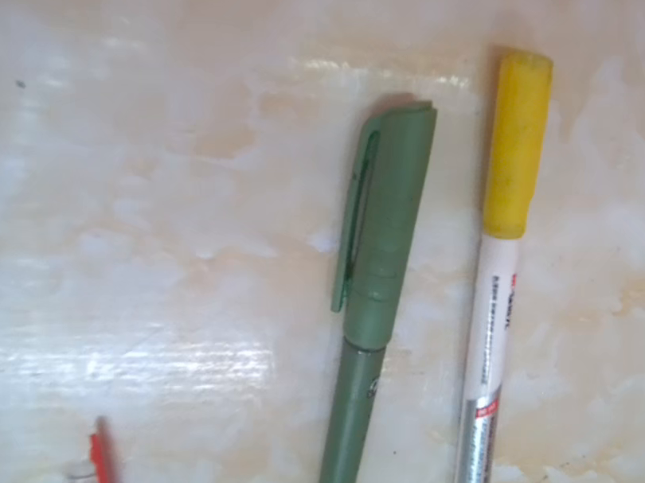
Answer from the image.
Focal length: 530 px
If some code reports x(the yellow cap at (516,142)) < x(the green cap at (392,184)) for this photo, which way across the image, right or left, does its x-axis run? left
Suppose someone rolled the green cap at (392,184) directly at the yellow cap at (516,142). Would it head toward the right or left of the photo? right
